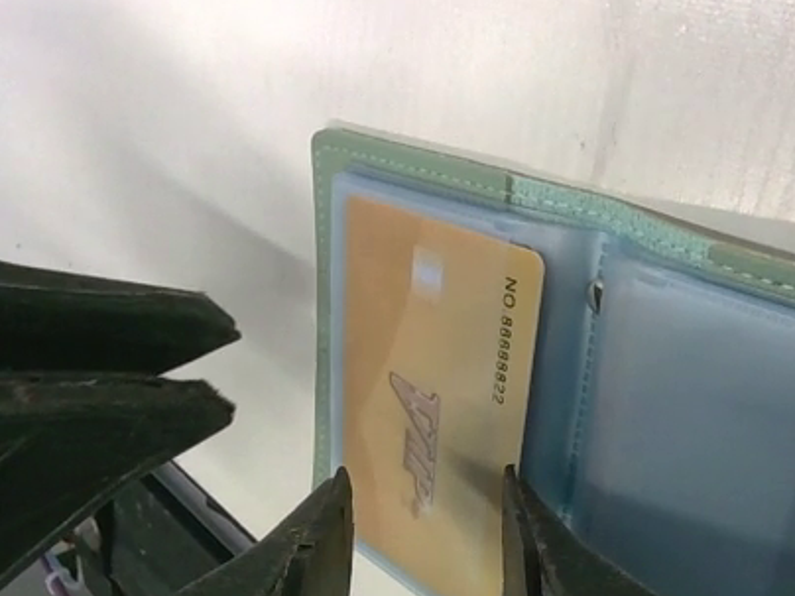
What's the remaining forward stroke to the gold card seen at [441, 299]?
31 mm
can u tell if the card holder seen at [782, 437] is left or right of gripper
right
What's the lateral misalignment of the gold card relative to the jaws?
right by 3 mm
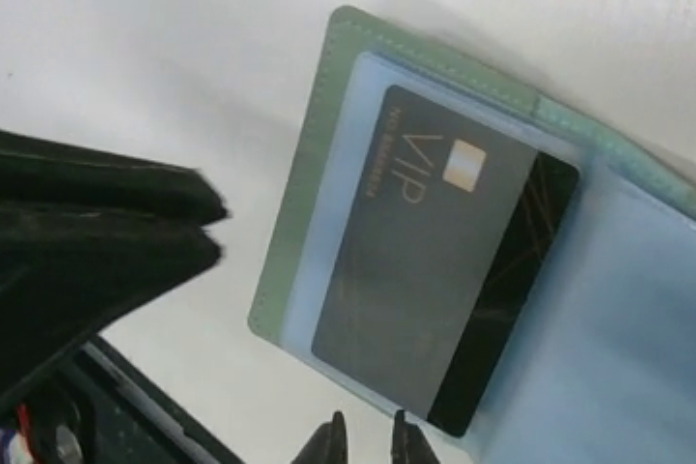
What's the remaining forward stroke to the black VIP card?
71 mm
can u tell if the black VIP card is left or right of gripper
right
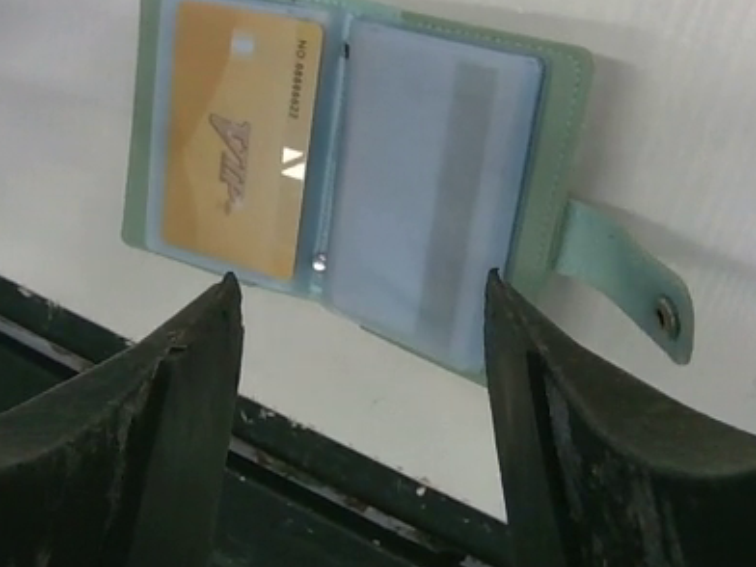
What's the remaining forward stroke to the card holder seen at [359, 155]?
83 mm
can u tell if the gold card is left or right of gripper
left
